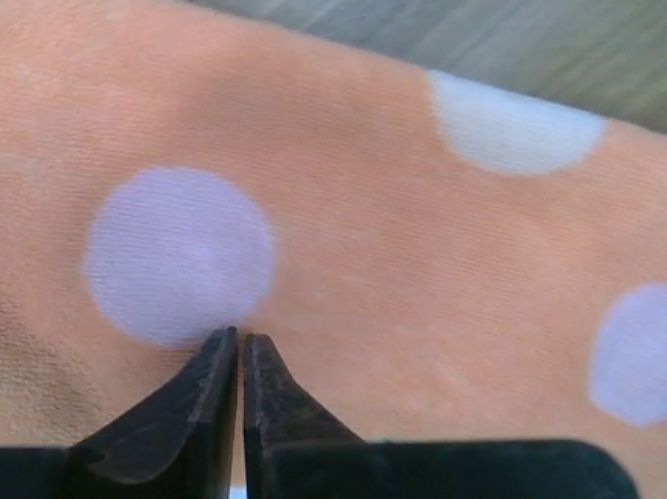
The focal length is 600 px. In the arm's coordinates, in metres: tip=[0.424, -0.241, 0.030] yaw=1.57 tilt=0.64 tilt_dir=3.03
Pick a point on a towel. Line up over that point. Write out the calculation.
Towel: at (47, 177)
Spot straight below the gripper: (239, 342)
Gap right in the image ≈ -0.043 m
Gap up in the image ≈ 0.042 m
Image right, in the arm's axes = (cos(yaw), sin(yaw)) = (cos(1.57), sin(1.57)) = (0.001, 1.000)
Image up, in the arm's axes = (-sin(yaw), cos(yaw)) = (-1.000, 0.001)
Move = gap right × image right + gap up × image up = -0.043 × (0.001, 1.000) + 0.042 × (-1.000, 0.001) = (-0.042, -0.043) m
New position = tip + move = (0.424, -0.241) + (-0.042, -0.043) = (0.382, -0.284) m
Distance to move = √((-0.042)² + (-0.043)²) = 0.060 m
Lined up before the move (within 0.02 m)? 0.060 ≥ 0.02, so no
